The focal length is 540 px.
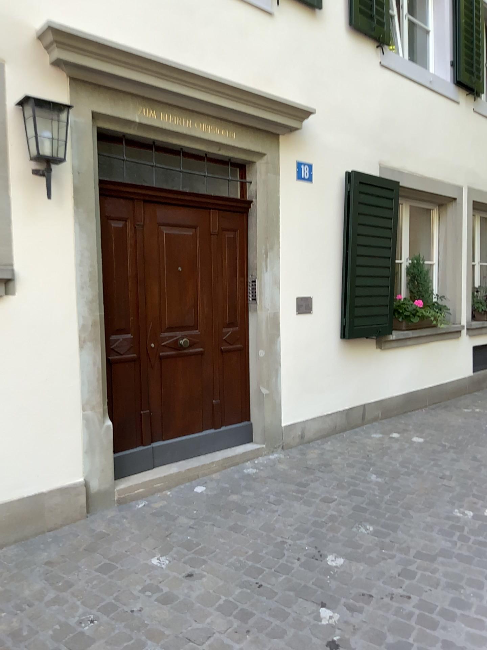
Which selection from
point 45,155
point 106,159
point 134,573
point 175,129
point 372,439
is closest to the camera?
point 134,573

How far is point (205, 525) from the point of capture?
10.4 feet

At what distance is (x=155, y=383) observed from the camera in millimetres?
3861

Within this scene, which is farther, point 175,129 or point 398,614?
point 175,129

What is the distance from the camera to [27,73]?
9.84 feet

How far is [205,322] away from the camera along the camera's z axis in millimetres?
4172

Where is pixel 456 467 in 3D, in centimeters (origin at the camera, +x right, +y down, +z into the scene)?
(160, 109, 409)

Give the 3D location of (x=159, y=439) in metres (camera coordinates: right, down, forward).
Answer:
(-0.61, 0.84, 3.91)

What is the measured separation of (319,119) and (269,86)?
0.72 meters

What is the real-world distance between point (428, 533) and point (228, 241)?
8.18ft

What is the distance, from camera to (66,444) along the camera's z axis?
10.5 ft

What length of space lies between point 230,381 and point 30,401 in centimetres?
171

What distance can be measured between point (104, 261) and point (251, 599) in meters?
2.17

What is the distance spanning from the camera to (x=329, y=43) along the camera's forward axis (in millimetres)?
4926

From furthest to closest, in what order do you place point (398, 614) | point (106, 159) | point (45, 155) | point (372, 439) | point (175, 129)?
point (372, 439) > point (175, 129) > point (106, 159) > point (45, 155) > point (398, 614)

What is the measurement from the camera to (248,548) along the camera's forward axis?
9.53 ft

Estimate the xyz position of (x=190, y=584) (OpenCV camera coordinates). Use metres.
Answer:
(-0.26, 1.24, 2.58)

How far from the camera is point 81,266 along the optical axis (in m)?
3.26

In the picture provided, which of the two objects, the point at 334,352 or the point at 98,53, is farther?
the point at 334,352

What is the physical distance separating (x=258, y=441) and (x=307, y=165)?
7.80ft

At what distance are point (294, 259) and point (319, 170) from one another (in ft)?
2.87

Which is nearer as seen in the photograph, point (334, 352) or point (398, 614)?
point (398, 614)

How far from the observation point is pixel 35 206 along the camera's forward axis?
303 centimetres
